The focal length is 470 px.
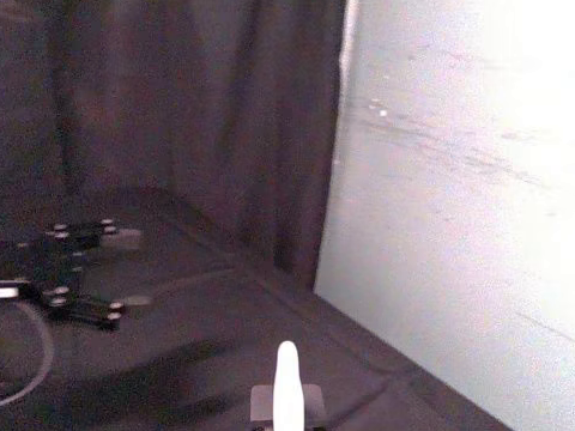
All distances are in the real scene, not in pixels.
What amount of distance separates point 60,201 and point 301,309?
18.96 inches

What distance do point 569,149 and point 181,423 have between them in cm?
58.5

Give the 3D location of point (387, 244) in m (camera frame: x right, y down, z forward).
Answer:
(0.184, 0.055, 0.889)

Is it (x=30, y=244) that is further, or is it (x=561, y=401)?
(x=561, y=401)

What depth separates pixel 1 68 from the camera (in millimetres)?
673

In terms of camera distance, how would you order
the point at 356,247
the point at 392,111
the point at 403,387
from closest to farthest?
the point at 403,387 < the point at 392,111 < the point at 356,247

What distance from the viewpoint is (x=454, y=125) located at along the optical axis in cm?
75.3

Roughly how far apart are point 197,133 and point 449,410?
0.63m

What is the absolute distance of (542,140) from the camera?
0.67m

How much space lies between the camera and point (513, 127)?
689 millimetres

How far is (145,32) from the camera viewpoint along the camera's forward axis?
0.76m

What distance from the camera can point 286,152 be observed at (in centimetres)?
92.4

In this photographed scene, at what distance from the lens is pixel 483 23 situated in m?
0.69

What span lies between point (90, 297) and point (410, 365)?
32.3 centimetres

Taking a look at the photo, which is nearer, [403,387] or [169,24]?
[403,387]

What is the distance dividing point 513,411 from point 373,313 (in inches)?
11.28

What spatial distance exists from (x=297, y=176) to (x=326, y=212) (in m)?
0.10

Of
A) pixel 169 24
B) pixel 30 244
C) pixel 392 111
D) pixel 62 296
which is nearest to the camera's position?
pixel 62 296

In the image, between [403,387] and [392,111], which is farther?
[392,111]

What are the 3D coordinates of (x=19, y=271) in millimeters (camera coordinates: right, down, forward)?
(-209, 43, 351)

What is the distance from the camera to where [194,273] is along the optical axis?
61.6 cm

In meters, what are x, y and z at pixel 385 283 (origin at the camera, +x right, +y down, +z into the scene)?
(0.183, 0.129, 0.906)

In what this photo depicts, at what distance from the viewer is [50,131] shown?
0.75m
